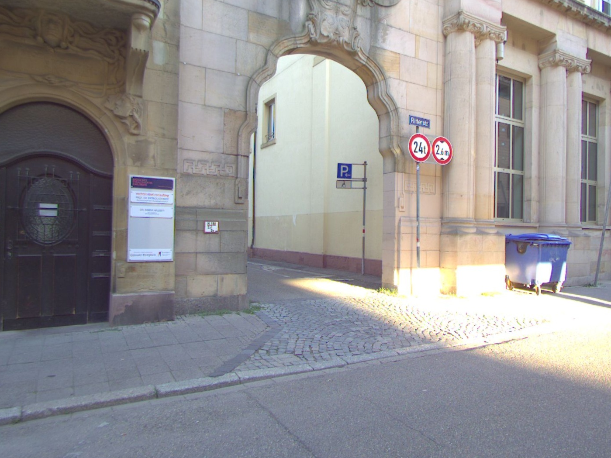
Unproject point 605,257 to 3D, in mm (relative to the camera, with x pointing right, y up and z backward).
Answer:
(9210, -846, -13061)

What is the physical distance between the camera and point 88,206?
622cm

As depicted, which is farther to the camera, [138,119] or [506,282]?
[506,282]

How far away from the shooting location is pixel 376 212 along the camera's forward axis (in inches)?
459

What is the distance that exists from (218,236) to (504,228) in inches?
294

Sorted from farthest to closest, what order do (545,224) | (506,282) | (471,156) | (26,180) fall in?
(545,224) → (506,282) → (471,156) → (26,180)

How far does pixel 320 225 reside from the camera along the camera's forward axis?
13.9 meters

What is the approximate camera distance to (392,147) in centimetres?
914

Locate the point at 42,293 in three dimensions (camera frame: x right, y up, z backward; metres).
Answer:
(-3.63, -0.86, -6.01)

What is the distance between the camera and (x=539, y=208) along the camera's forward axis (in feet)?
37.5

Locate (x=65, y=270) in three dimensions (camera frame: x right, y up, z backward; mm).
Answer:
(-3370, -551, -6108)

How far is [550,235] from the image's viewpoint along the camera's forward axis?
32.4 ft

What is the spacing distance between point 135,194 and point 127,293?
4.46 feet

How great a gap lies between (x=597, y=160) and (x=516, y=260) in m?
5.92

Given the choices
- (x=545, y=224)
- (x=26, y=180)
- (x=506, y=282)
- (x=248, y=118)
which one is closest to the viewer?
(x=26, y=180)

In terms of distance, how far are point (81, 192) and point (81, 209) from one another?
0.24m

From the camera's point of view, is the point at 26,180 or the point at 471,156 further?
the point at 471,156

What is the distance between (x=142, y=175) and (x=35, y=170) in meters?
1.35

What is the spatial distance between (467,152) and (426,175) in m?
1.00

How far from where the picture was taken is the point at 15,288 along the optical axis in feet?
19.1

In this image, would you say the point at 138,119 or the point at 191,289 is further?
the point at 191,289

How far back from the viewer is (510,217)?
11396 mm

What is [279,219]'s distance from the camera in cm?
1682
